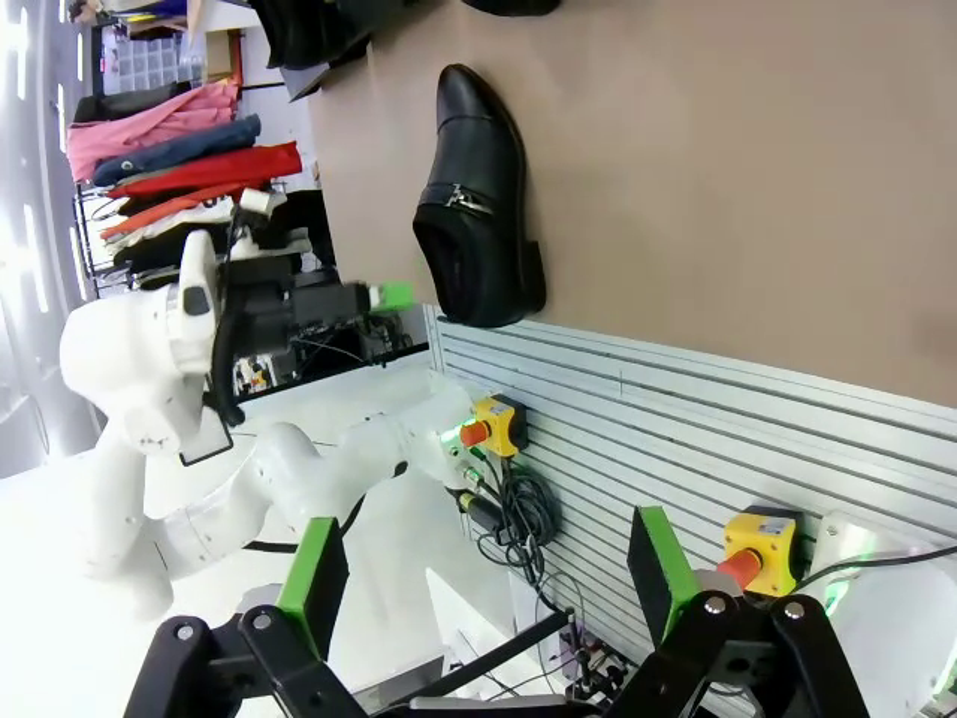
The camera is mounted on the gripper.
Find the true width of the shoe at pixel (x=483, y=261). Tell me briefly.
Looks like 10.2 cm.
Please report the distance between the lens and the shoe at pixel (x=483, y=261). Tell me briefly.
About 48.7 cm.
